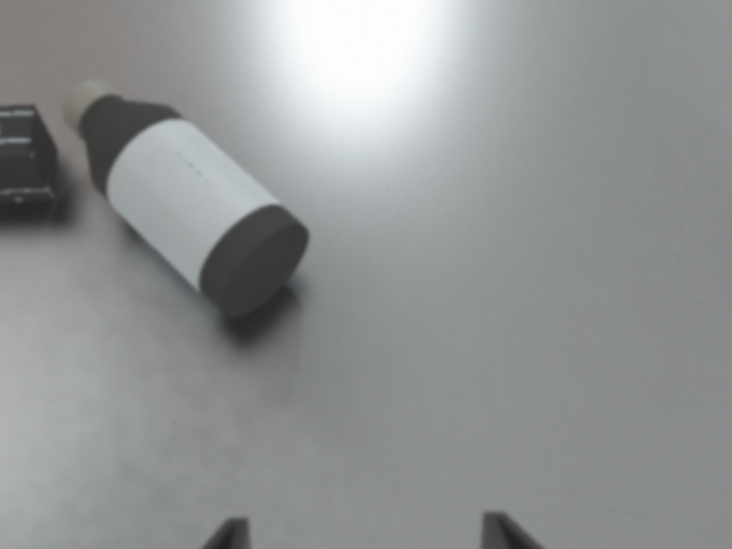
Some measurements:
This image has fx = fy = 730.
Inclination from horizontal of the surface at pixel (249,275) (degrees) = 90
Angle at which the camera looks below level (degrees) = 63
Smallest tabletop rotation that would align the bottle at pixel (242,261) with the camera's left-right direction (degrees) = 44
